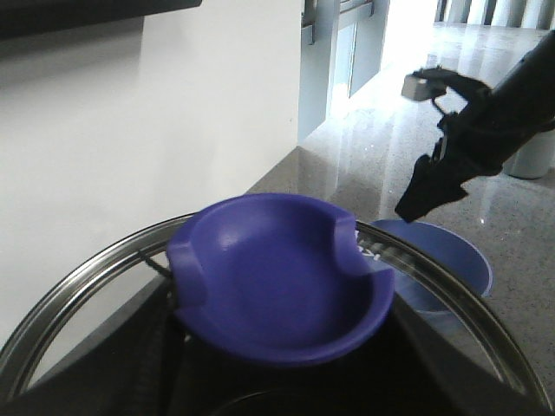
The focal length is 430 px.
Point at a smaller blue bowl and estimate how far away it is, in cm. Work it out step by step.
Location: (278, 289)
Edge pixels: (177, 295), (368, 266)
Apparent size = √((368 − 177)² + (295 − 266)²) = 193 px
True size ≈ 4.8 cm
Distance from the camera = focal length × true size ÷ apparent size = 430 × 4.8 ÷ 193 = 10.7 cm
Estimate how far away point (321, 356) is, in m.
0.083
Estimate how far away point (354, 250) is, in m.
0.113
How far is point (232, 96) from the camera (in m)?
0.586
